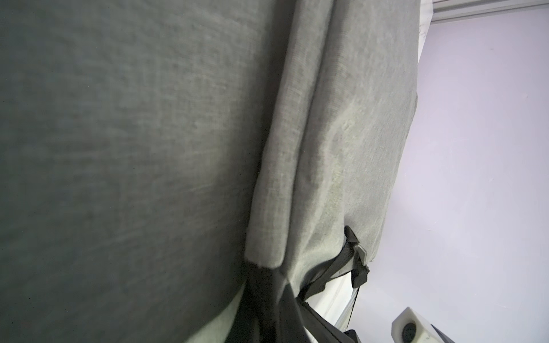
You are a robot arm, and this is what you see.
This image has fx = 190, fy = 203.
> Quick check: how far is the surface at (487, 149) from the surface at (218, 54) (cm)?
The distance is about 62.9 cm.
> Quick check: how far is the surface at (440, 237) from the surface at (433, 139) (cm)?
The distance is about 23.9 cm.
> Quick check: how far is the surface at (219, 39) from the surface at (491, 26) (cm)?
The distance is about 65.1 cm.
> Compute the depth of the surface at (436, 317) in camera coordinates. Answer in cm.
Its depth is about 52.1 cm.
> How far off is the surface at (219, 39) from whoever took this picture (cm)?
Maybe 5.2 cm.
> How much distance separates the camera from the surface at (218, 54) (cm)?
5.3 cm or so.
